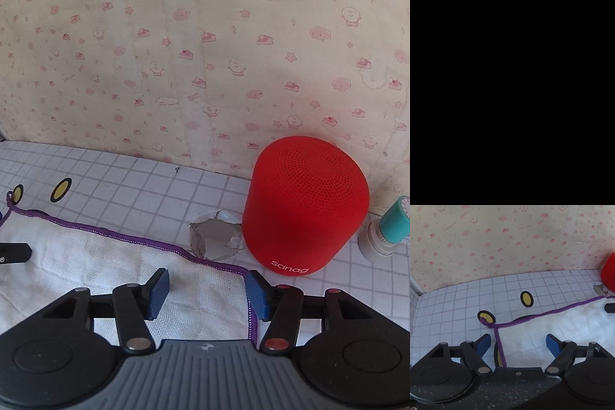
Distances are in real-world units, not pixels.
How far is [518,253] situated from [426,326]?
0.701 feet

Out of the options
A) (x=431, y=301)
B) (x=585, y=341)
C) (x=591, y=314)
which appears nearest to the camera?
(x=585, y=341)

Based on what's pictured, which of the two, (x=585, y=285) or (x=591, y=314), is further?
(x=585, y=285)

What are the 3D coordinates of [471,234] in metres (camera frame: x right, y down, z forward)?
(-0.062, -0.107, 0.141)

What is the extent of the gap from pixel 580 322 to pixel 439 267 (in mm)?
266

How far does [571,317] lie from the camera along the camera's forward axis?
0.175 meters

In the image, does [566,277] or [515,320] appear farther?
[566,277]

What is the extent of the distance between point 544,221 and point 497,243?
8.4 centimetres

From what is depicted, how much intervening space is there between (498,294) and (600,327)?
19.3cm

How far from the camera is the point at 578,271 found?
0.235m

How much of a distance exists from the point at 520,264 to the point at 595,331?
185 mm

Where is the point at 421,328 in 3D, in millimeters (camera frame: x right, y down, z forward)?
(-176, 39, 171)

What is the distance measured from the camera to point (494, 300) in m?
0.197

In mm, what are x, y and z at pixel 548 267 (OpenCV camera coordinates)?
(76, -85, 230)

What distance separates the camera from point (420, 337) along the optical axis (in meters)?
0.162

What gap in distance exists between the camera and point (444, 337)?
164mm

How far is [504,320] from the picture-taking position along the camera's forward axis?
0.178 metres

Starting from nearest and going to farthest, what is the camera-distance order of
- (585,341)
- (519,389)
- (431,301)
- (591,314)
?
(519,389)
(585,341)
(591,314)
(431,301)

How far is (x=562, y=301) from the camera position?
19.3 centimetres

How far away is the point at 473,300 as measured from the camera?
0.198 meters

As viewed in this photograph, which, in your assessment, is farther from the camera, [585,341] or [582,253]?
[582,253]

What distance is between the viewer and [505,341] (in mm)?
159
